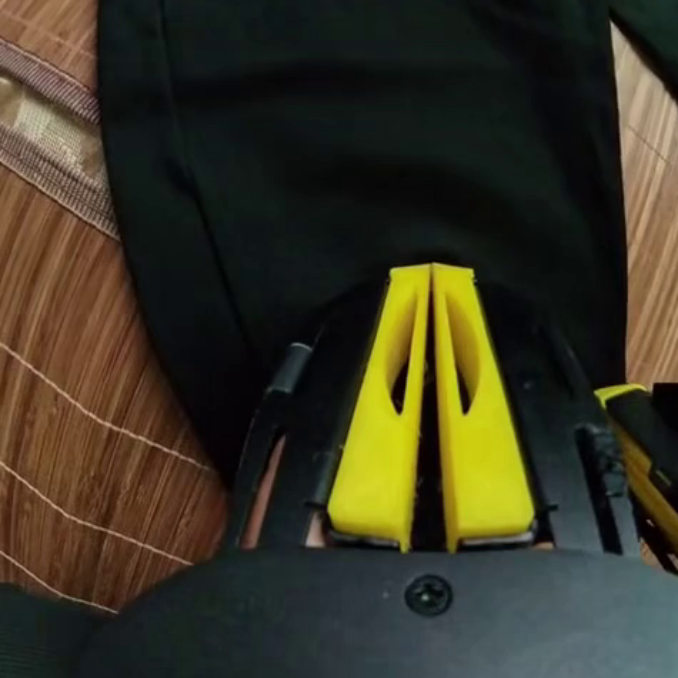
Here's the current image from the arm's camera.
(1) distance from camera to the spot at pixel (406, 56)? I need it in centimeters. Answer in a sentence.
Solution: The spot at pixel (406, 56) has a depth from the camera of 15.2cm.
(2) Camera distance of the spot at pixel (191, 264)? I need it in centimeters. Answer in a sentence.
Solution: Looking through the camera, the spot at pixel (191, 264) is about 16.1cm away.
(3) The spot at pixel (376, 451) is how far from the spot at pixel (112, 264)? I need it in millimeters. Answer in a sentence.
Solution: The Euclidean distance from the spot at pixel (112, 264) to the spot at pixel (376, 451) measures 142mm.
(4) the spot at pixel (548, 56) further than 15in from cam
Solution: Nope.
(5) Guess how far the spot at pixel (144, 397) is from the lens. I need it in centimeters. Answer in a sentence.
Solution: The camera is separated from the spot at pixel (144, 397) by 17.0cm.
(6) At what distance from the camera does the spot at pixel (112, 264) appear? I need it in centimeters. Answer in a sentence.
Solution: The spot at pixel (112, 264) is at a depth of 15.9cm.
